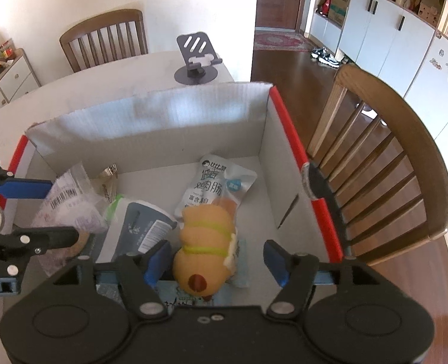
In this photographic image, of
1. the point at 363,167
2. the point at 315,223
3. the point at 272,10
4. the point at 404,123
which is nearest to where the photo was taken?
the point at 315,223

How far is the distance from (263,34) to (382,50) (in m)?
1.43

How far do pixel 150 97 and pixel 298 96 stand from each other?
1.62 meters

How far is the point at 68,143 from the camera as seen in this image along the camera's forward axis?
0.20 m

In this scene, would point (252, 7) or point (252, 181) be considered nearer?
point (252, 181)

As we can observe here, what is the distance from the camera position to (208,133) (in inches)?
9.20

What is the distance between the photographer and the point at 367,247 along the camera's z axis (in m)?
0.89

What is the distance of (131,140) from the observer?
0.22 meters

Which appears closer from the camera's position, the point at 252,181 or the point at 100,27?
the point at 252,181

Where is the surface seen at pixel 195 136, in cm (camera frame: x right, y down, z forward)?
(-3.1, -4.9, 23.4)

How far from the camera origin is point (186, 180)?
0.26m

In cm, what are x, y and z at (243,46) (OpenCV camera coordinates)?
(11.1, -75.0, 106.5)

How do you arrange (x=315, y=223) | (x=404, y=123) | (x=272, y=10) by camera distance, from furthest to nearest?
(x=272, y=10), (x=404, y=123), (x=315, y=223)

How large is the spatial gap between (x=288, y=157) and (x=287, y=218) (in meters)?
0.06

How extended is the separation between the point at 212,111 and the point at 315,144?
0.53 meters

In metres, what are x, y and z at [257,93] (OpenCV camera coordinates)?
(0.031, -0.083, 0.196)

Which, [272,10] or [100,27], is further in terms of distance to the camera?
[272,10]

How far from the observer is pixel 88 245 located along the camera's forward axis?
155 millimetres

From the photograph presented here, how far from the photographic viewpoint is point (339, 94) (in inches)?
18.95

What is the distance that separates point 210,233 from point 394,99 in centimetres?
47.6

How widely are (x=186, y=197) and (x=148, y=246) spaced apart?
94 millimetres

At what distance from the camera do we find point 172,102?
194mm

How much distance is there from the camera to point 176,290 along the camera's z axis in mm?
164
